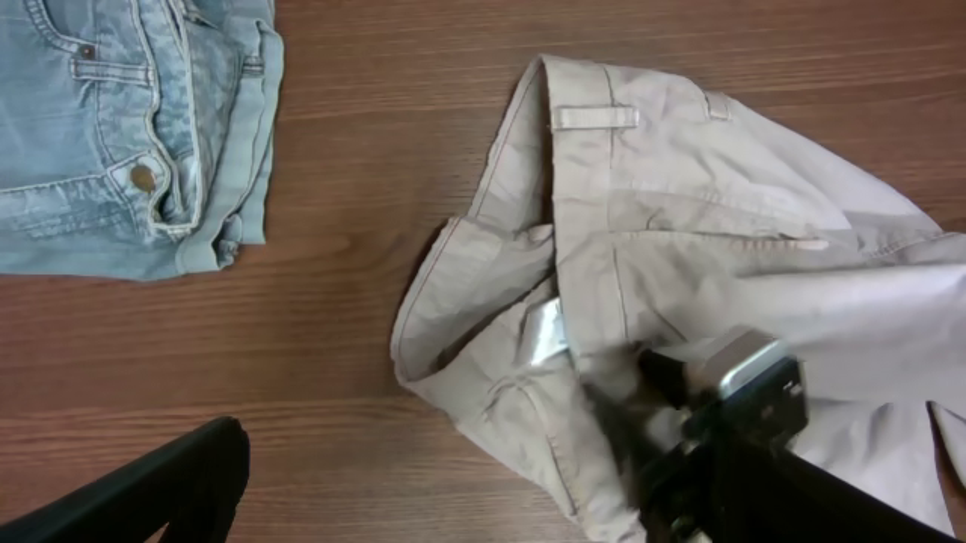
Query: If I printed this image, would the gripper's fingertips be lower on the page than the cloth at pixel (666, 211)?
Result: Yes.
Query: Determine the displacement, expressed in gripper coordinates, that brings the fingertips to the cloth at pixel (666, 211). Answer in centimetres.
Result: Right by 12.7 centimeters; down by 4.1 centimeters; forward by 25.8 centimeters.
